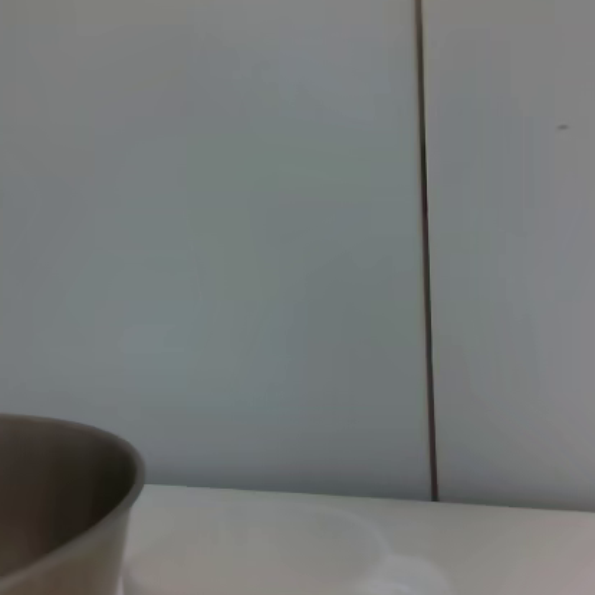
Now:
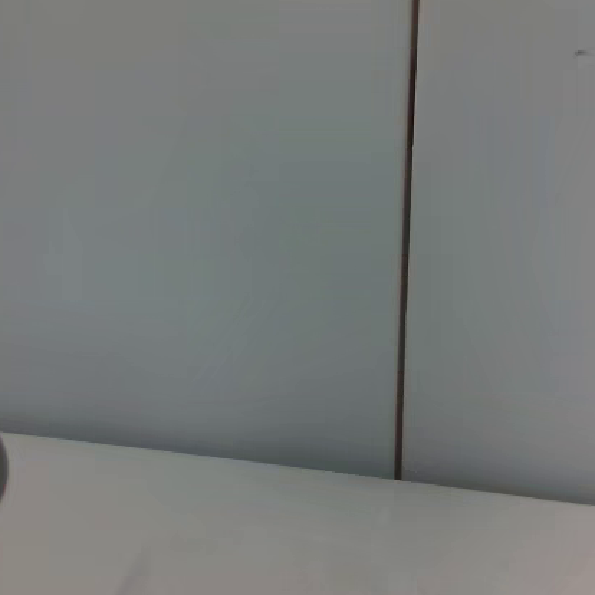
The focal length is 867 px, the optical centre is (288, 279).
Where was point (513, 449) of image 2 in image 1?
[534, 472]
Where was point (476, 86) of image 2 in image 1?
[475, 163]
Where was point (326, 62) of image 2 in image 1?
[349, 150]
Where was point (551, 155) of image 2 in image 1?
[543, 216]
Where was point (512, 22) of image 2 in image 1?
[501, 109]
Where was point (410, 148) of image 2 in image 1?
[424, 217]
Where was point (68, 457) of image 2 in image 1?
[144, 503]
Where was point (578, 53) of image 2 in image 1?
[558, 131]
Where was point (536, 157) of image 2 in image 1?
[531, 218]
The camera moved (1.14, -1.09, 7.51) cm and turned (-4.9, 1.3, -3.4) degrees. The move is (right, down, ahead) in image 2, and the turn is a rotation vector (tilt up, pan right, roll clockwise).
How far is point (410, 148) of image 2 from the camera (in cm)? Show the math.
In image 1: (424, 217)
Lens distortion: small
Without the rotation = (424, 217) rotated by (4.9, -1.3, 3.4) degrees = (411, 150)
Disparity in y = 150 - 148 = 2 px, too small to triangulate
Depth ≈ 42.3 cm
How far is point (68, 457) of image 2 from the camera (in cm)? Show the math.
In image 1: (144, 503)
Lens distortion: small
Without the rotation = (144, 503) rotated by (4.9, -1.3, 3.4) degrees = (116, 417)
Disparity in x = 116 - 68 = 48 px
Pixels from centre = 116 - 288 = -172 px
Depth = (focal length × move right - pixels from centre × move ahead) / disparity = (867 × 1.14 - (-172) × 7.51) / 48 = (988.38 - (-1291.72)) / 48 = 2280.1 / 48 = 47.5 cm
